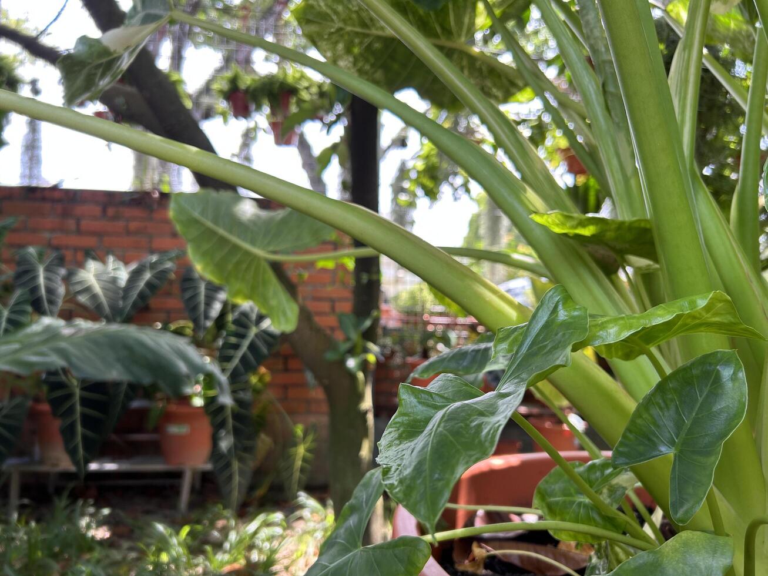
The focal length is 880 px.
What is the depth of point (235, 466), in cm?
303.0
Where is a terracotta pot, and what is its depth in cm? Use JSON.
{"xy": [48, 436], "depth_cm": 317.4}
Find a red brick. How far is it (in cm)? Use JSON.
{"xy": [74, 241], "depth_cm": 365.3}
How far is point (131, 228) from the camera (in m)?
3.709
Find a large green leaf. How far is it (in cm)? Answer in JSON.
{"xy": [470, 413], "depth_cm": 94.1}
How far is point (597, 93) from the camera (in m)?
1.224
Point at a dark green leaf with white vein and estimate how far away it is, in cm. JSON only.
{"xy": [687, 425], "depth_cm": 101.0}
